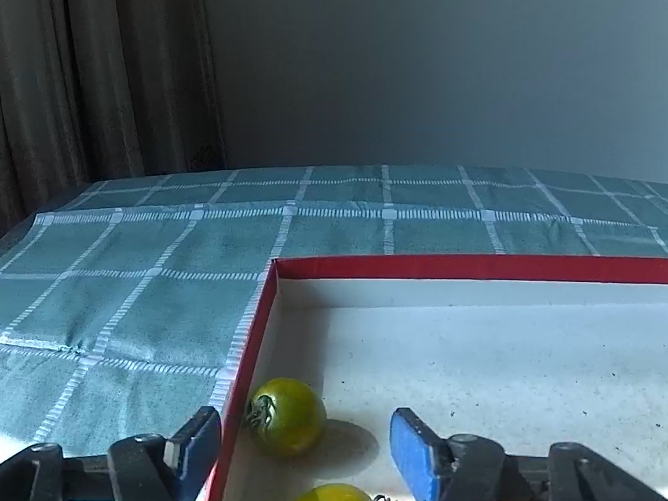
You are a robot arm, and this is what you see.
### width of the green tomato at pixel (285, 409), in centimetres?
3.3 centimetres

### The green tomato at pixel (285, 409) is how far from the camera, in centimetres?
18.7 centimetres

